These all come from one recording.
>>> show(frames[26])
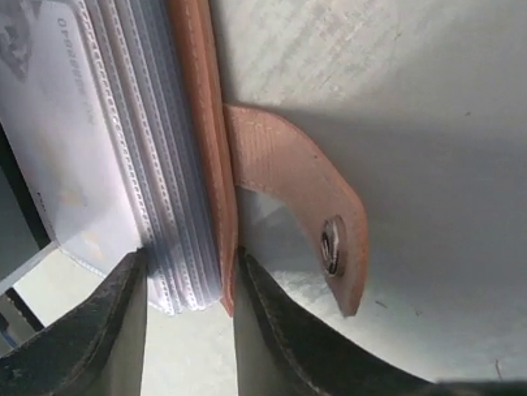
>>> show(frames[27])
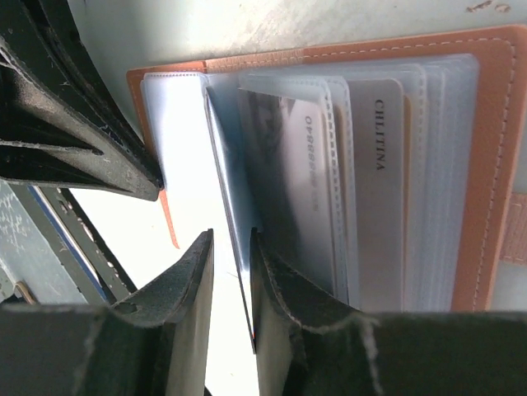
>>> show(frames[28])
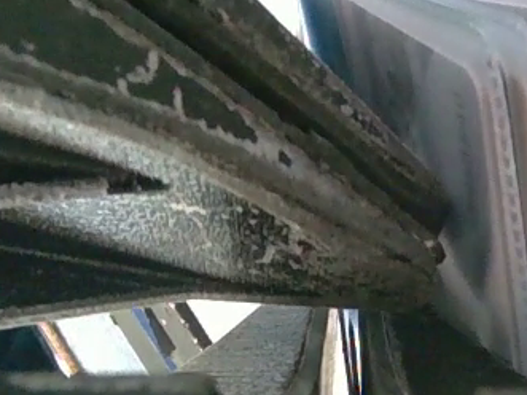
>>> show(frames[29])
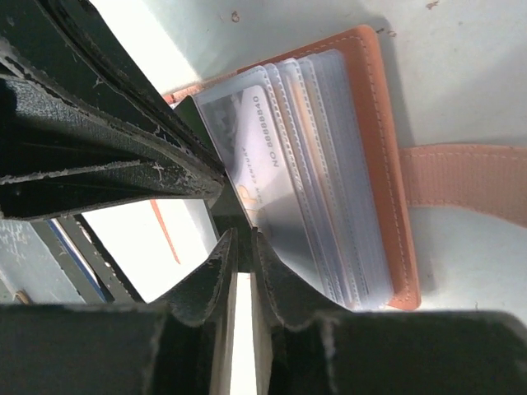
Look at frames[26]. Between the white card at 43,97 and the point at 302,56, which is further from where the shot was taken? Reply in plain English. Out of the point at 302,56 and the white card at 43,97, the one further from the camera is the white card at 43,97.
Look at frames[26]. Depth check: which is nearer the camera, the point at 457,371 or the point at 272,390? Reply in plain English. The point at 457,371 and the point at 272,390 differ in depth, and the closer of them is the point at 272,390.
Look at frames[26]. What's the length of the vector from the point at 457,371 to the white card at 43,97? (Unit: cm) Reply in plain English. The direct distance between the point at 457,371 and the white card at 43,97 works out to 11.4 cm.
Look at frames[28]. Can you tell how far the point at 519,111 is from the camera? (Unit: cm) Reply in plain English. Seen from the camera, the point at 519,111 lies at a depth of 6.4 cm.
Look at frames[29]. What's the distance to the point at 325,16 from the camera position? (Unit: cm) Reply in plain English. The camera's distance to the point at 325,16 comes out to 11.8 cm.
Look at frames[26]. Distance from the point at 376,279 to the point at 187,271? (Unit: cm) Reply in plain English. As the crow flies, the point at 187,271 to the point at 376,279 is 4.9 cm.
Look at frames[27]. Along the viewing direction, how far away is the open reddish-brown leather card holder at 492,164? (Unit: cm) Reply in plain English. The open reddish-brown leather card holder at 492,164 lies at roughly 9.7 cm from the camera.
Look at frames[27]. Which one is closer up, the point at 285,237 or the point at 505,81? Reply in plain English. In the comparison between the point at 285,237 and the point at 505,81, the closer to the camera is the point at 505,81.
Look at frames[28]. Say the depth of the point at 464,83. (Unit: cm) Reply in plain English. Relative to the camera, the point at 464,83 sits at a depth of 6.6 cm.
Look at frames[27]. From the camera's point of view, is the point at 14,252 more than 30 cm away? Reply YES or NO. YES
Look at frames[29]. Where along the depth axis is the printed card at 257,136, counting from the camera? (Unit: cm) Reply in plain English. The camera is separated from the printed card at 257,136 by 12.3 cm.
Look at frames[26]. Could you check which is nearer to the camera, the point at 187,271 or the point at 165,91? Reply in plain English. The nearer to the camera, of the point at 187,271 and the point at 165,91, is the point at 165,91.
